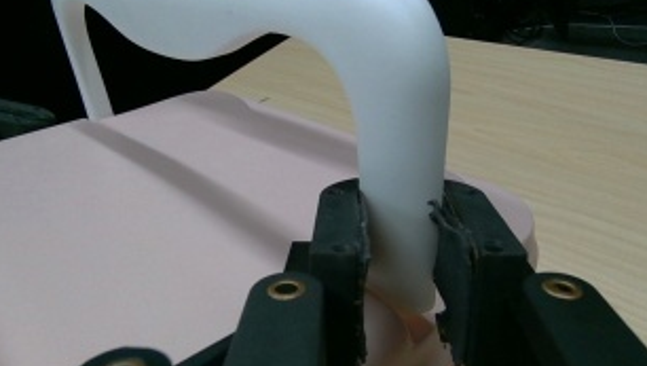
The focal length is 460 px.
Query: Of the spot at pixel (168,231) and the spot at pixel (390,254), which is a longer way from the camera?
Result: spot at pixel (168,231)
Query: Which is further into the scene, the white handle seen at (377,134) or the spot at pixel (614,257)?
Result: spot at pixel (614,257)
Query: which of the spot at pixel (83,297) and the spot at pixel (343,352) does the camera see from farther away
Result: spot at pixel (83,297)
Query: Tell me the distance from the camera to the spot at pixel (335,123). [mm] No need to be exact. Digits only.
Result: 506
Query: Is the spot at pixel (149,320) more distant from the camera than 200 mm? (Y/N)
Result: N
